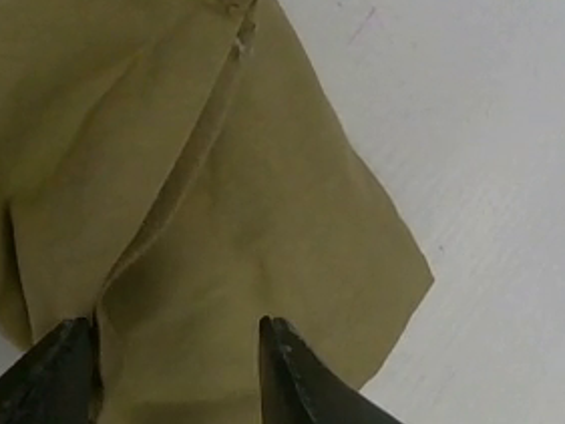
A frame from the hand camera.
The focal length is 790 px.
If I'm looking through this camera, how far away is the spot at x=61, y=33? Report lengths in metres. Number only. 0.150
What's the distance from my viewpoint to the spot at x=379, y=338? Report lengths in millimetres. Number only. 213
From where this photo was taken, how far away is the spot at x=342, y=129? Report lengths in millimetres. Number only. 194
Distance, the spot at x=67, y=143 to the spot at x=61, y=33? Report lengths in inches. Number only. 0.9
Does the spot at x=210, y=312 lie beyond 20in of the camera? no
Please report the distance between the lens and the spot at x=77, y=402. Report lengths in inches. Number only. 4.9
